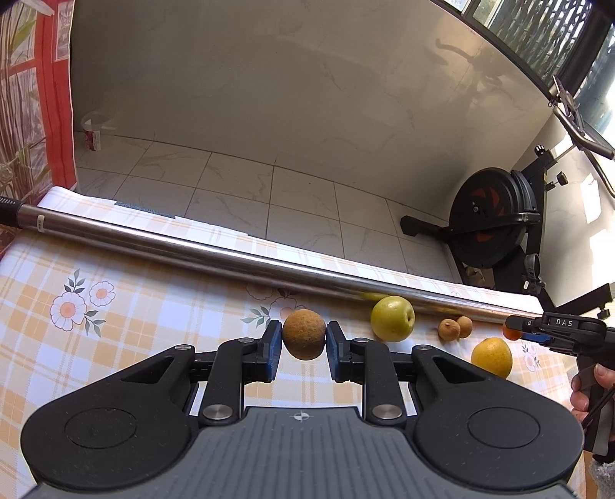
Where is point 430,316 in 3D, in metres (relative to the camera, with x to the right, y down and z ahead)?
(0.163, 0.073, 0.336)

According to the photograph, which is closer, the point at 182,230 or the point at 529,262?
the point at 182,230

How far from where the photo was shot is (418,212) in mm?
1470

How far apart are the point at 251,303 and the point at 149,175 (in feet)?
3.284

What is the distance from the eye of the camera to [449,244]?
1.288 m

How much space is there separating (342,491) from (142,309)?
238 mm

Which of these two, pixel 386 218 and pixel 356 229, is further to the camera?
pixel 386 218

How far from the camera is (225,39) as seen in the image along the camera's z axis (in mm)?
816

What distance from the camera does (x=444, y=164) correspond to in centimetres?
125.2

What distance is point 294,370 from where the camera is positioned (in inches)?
9.46

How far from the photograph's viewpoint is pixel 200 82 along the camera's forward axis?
94.4cm

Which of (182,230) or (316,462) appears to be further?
(182,230)

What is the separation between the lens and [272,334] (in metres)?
0.120

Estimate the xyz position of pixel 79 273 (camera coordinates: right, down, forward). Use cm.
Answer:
(-21.4, 1.3, 21.6)

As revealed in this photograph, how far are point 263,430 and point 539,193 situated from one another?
1.235 meters

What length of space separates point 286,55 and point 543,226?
1171 mm

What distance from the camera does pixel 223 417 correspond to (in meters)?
0.059
